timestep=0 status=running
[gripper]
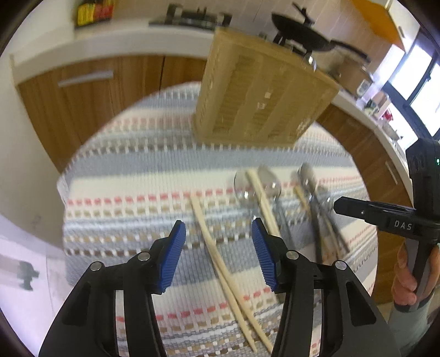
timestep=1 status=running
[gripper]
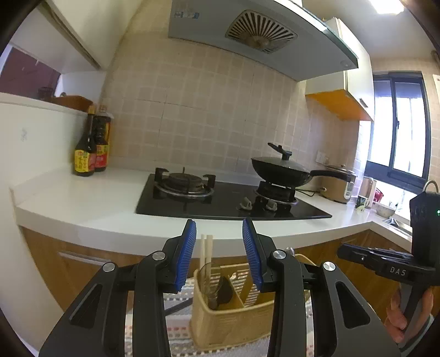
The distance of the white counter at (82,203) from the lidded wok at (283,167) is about 66 cm.
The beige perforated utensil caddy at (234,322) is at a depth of 14 cm.
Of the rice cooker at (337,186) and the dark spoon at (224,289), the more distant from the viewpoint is the rice cooker.
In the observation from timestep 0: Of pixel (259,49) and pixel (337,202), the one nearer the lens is pixel (259,49).
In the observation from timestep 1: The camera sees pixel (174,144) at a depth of 82 cm.
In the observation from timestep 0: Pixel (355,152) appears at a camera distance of 78 cm.
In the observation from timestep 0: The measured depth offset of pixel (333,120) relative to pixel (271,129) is 31 cm.
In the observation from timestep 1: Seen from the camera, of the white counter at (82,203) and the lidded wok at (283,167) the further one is the lidded wok.
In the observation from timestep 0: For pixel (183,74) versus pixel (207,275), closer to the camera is pixel (207,275).
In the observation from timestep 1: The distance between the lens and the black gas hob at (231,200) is 58 cm.
